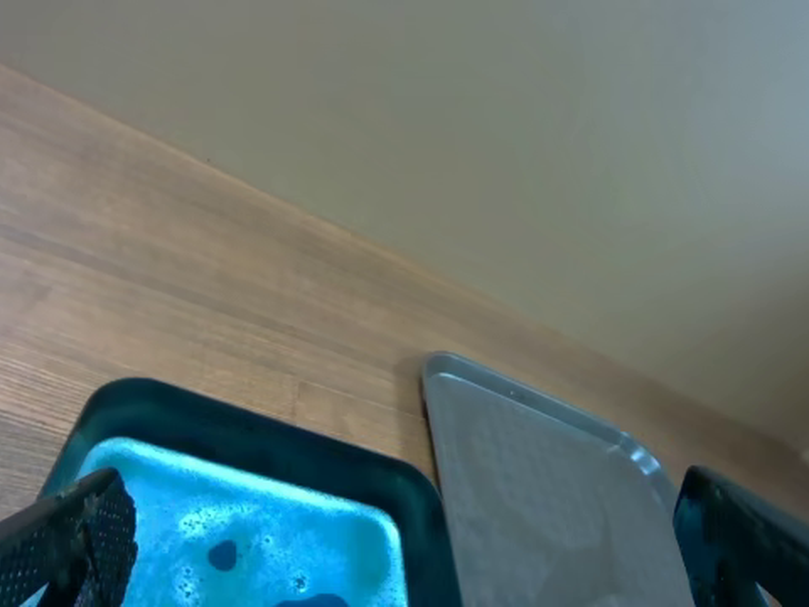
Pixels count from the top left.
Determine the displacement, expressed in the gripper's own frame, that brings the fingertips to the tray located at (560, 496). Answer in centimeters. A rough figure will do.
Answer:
Right: 12 cm, then down: 26 cm, then forward: 26 cm
